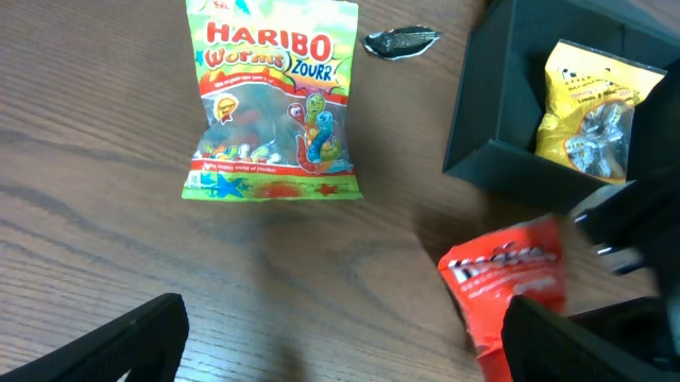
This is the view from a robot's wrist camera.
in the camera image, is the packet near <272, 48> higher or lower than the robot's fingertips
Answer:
Higher.
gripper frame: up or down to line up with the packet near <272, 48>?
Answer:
Up.
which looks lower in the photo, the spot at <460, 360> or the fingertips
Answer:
The spot at <460, 360>.
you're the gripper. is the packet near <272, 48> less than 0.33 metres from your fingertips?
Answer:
Yes.
